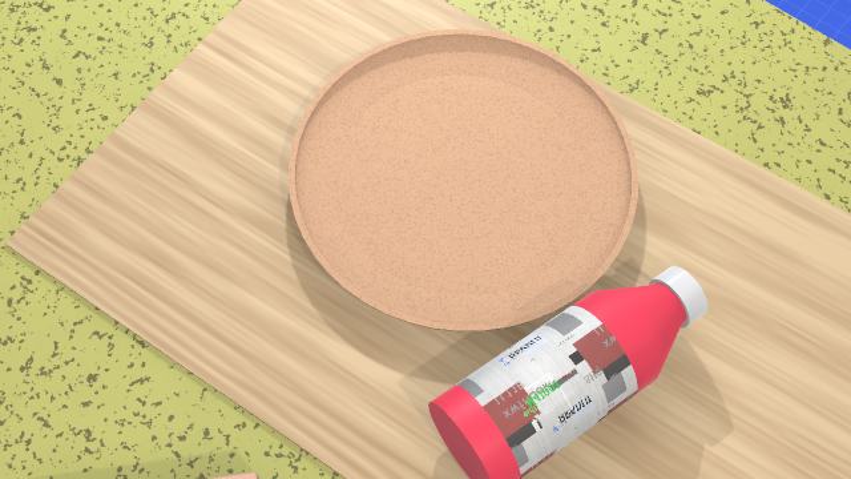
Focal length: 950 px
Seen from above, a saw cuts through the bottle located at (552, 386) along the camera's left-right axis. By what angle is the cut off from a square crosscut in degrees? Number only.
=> 53
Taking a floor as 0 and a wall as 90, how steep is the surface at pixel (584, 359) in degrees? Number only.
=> 8
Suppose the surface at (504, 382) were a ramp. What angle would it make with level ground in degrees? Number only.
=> 21
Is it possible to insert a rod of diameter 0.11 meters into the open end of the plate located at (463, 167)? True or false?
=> true
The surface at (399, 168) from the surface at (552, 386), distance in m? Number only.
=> 0.17
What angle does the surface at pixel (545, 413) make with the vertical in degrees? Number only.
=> 61
